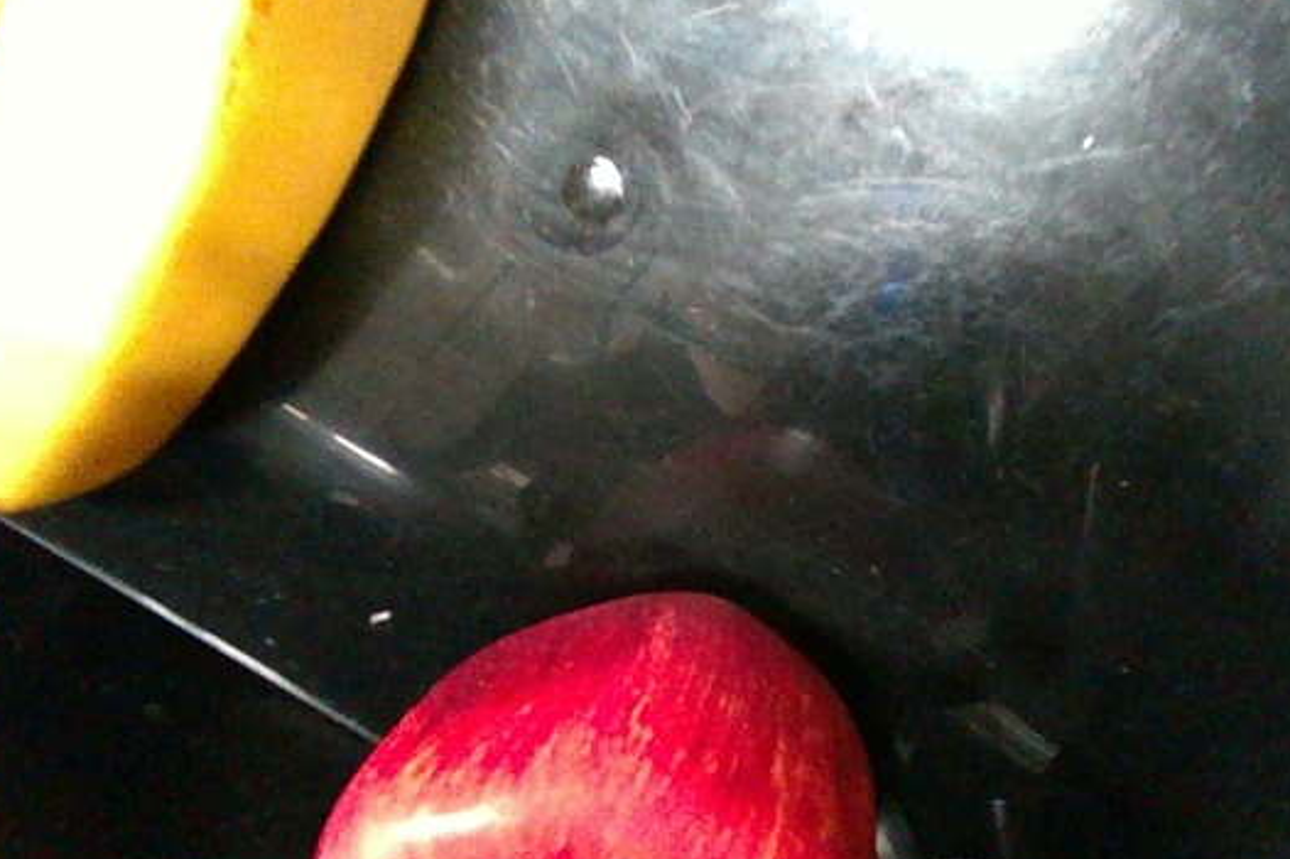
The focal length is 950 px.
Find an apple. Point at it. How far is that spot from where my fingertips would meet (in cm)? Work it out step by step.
Where the fingertips would meet: at (659, 809), depth ~ 16.4 cm
Apple: at (604, 820), depth ~ 9.2 cm
Forward = object depth - fingertip depth = 9.2 - 16.4 = -7.2 cm
Right of the fingertips ~ -0.1 cm
Down from the fingertips ~ -2.6 cm
Distance = sqrt(forward**2 + right**2 + down**2) = sqrt((-7.2)**2 + (-0.1)**2 + (-2.6)**2) = 7.7 cm
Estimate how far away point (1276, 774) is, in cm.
14.4
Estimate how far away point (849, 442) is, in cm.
14.1
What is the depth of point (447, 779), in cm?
9.6
